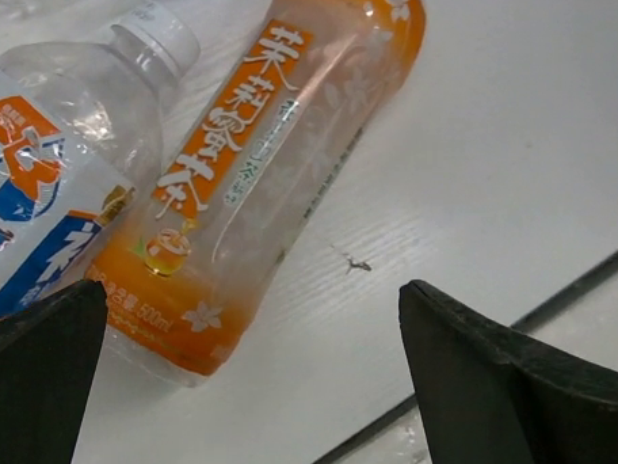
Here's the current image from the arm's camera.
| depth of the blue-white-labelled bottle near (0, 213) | 15.9cm |
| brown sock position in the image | brown sock not found |
